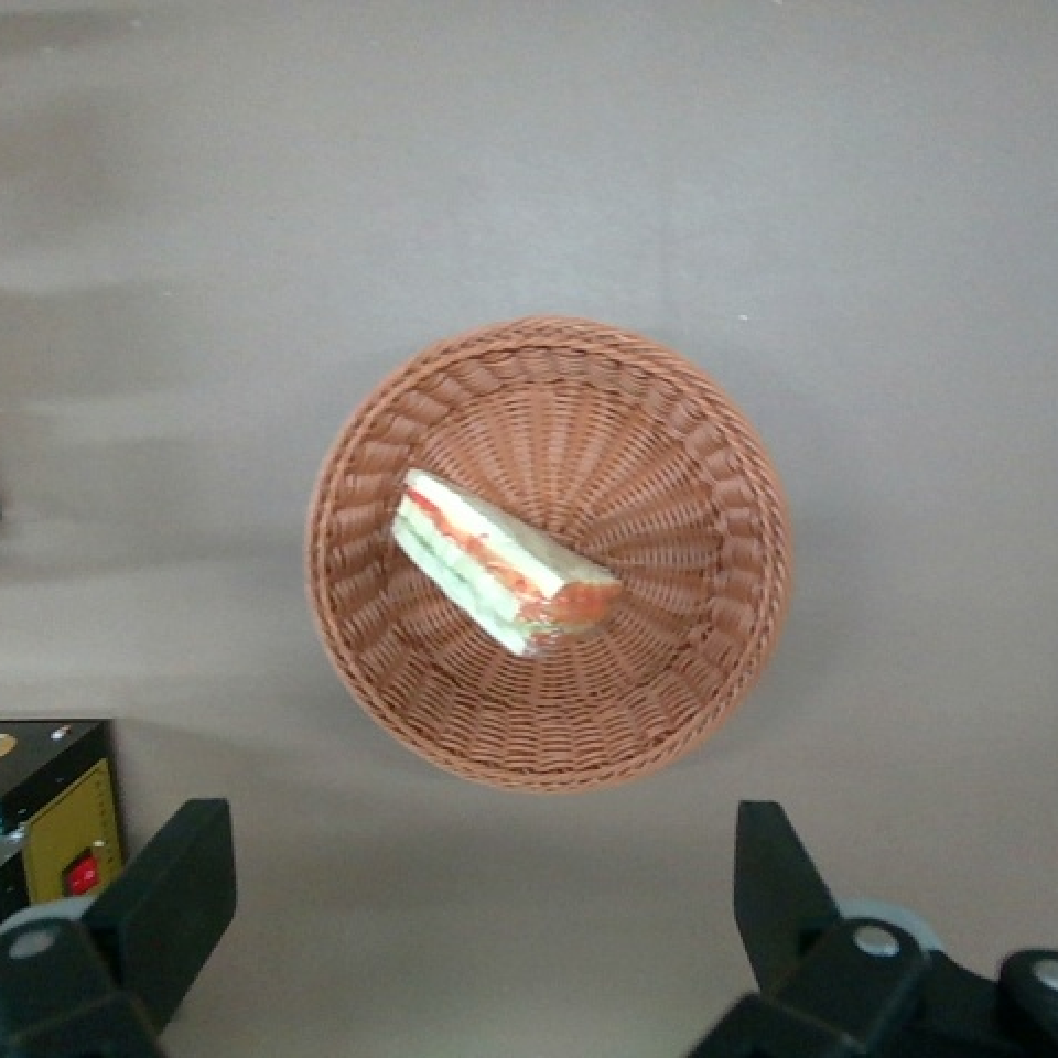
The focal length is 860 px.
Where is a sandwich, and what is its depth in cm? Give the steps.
Position in the image: (501, 560)
Edge pixels: (465, 613), (519, 520)
Apparent size = sqrt((519 - 465)^2 + (613 - 520)^2) = 108 px
Actual size ≈ 6.2 cm
Depth = focal length * actual size / apparent size = 860 * 6.2 / 108 = 49.4 cm
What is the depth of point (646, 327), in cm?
54.3
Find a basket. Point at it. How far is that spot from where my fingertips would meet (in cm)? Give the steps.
Where the fingertips would meet: pixel (491, 814), depth ≈ 16.3 cm
Basket: pixel (605, 474), depth ≈ 54.4 cm
Ahead = object depth - fingertip depth = 54.4 - 16.3 = 38.1 cm
Right of the fingertips ≈ 4.4 cm
Down from the fingertips ≈ -9.4 cm
Distance = sqrt(ahead^2 + right^2 + down^2) = sqrt(38.1^2 + 4.4^2 + (-9.4)^2) = 39.5 cm
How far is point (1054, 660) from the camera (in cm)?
57.6
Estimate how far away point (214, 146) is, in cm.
53.0
